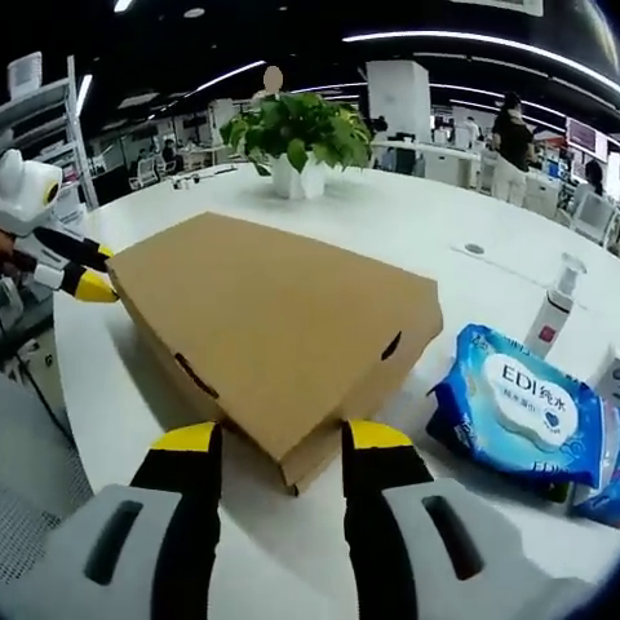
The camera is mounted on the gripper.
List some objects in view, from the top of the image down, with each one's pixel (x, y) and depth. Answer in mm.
green potted plant: [289, 138]; 531 mm
gray mesh chair: [146, 173]; 4562 mm

